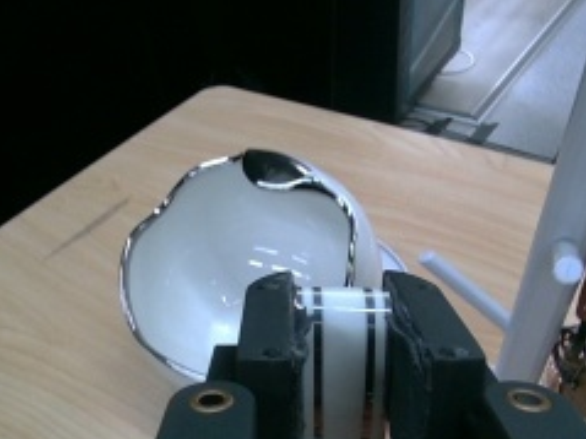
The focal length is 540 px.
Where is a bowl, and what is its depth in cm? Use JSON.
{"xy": [256, 219], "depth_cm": 30.2}
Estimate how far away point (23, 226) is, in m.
0.447
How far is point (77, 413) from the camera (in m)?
0.315
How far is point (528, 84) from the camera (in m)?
1.746
